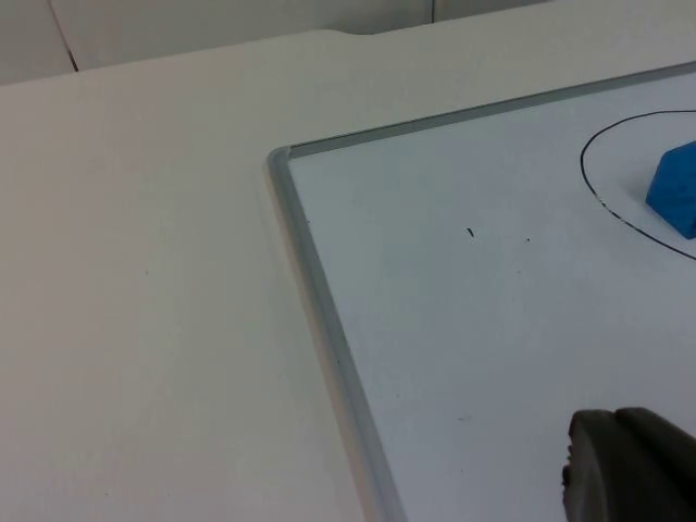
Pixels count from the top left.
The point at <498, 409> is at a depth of forty-two centimetres.
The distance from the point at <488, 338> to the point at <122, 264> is twenty-eight centimetres.
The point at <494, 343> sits forty-six centimetres from the camera.
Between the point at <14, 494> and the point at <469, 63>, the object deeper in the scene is the point at <469, 63>.
